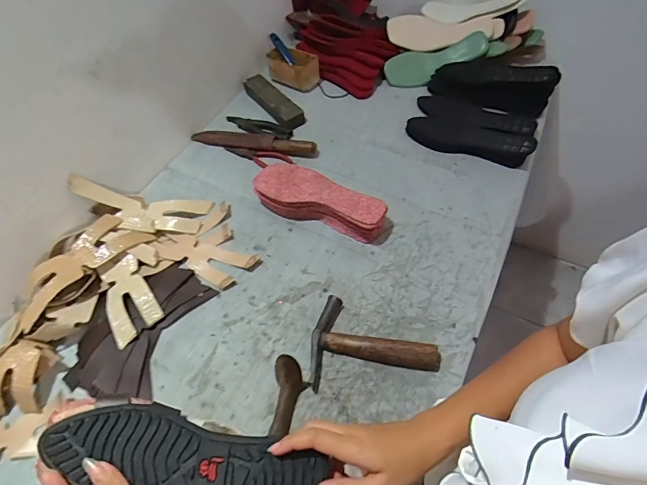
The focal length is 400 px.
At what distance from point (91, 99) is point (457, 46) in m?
0.783

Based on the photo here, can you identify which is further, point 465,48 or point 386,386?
point 465,48

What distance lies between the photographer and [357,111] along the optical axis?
920mm

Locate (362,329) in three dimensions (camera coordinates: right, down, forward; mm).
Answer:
(60, 134, 618)

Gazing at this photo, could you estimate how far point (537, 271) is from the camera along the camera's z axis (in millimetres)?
1514

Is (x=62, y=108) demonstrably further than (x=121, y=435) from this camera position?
Yes

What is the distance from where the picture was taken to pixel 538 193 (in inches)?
51.42

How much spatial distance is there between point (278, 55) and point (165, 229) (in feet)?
1.688

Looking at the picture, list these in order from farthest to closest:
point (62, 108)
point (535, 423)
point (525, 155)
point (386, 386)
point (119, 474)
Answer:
1. point (525, 155)
2. point (62, 108)
3. point (386, 386)
4. point (119, 474)
5. point (535, 423)

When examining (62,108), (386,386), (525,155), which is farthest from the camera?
(525,155)

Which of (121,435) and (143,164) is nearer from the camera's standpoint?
(121,435)

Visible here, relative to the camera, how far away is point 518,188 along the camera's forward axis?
0.782m

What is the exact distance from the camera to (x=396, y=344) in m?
0.570

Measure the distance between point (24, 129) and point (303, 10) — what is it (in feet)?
2.481

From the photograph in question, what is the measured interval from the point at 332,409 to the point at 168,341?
0.274 meters

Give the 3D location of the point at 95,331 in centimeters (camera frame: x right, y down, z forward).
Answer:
(-35.5, 13.9, 63.1)

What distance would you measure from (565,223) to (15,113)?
1.579 m

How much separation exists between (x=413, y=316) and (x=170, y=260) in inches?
16.71

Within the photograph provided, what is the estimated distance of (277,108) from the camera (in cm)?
89.1

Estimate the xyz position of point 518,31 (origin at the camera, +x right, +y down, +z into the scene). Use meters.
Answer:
(0.463, -0.501, 0.938)

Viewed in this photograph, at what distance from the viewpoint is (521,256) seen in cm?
154.4

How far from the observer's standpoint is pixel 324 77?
1.011m

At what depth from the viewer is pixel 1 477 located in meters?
0.529
